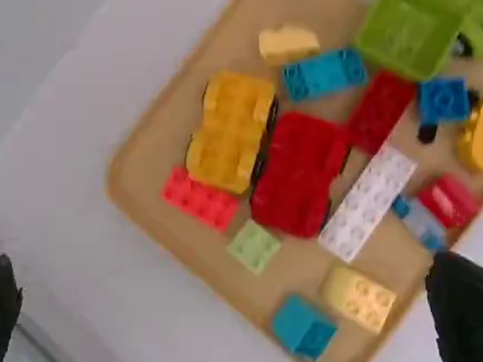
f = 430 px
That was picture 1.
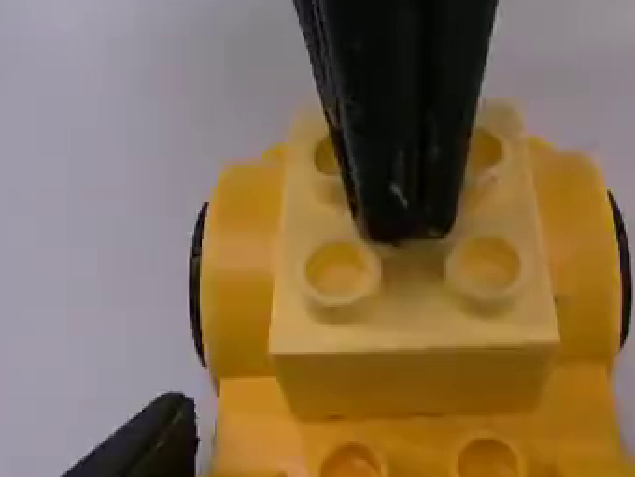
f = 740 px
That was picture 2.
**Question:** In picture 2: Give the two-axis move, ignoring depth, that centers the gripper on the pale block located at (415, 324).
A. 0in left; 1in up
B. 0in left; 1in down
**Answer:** A

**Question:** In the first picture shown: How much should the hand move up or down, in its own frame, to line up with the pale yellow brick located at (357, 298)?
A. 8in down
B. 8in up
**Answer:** A

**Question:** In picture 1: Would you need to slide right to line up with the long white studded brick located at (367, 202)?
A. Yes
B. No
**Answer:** A

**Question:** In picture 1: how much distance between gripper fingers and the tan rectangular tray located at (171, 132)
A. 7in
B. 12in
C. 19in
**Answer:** B

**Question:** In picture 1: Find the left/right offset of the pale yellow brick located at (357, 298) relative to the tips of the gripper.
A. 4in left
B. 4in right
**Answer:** B

